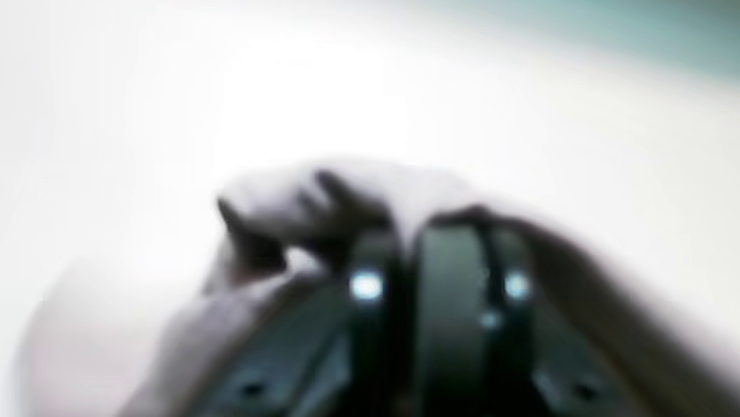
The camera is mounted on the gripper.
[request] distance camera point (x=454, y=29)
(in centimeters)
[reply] Roughly 59.5 centimeters
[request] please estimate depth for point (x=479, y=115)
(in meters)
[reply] Roughly 0.524 meters
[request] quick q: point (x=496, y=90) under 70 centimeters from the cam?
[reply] Yes
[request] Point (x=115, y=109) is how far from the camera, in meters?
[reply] Roughly 0.459 meters
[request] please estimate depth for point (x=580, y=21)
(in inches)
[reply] Roughly 25.5 inches
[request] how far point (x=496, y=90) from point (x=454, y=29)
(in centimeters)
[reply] Roughly 7.1 centimeters
